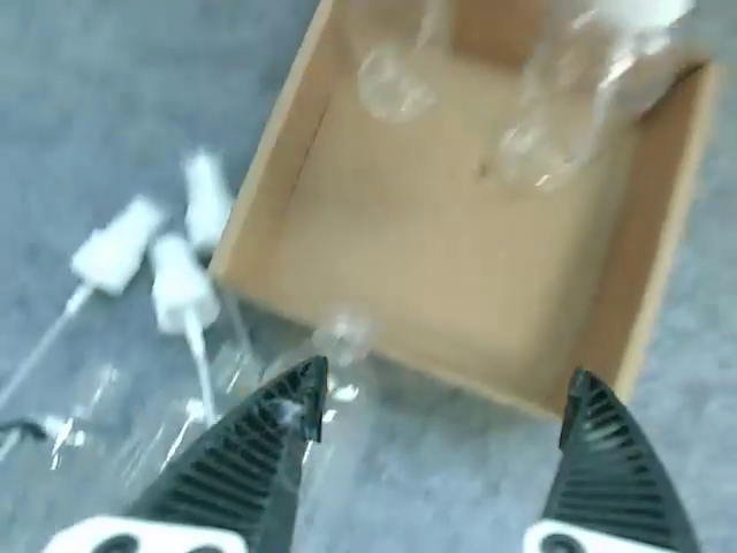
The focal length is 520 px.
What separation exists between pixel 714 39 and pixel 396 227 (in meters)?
0.176

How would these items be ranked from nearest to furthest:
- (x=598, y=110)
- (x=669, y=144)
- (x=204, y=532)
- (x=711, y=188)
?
(x=204, y=532) < (x=598, y=110) < (x=669, y=144) < (x=711, y=188)

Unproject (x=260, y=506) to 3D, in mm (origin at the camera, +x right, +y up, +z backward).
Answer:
(-19, -36, -82)

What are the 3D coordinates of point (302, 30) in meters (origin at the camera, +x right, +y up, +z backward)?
(-0.038, 0.117, -0.247)

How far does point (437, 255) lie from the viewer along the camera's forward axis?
226 mm

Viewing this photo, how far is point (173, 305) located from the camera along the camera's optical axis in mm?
195

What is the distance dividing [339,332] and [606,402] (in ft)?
0.307

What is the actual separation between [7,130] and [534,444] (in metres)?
0.274

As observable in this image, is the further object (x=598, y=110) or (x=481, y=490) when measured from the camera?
(x=481, y=490)

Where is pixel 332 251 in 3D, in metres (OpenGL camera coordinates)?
(-0.022, 0.011, -0.227)

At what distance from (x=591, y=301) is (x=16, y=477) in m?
0.251

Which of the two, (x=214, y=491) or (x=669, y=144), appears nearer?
(x=214, y=491)

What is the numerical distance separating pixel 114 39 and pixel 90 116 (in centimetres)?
4.0

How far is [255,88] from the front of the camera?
0.242m

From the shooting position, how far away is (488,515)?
211 millimetres

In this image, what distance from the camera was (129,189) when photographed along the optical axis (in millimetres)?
234

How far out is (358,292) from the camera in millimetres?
224

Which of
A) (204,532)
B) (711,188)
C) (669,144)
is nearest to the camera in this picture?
(204,532)

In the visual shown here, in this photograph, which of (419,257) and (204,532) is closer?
(204,532)

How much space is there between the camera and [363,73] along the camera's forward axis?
0.239m

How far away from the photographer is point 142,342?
223 mm

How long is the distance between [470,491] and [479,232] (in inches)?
4.27

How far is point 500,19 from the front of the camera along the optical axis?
220 mm
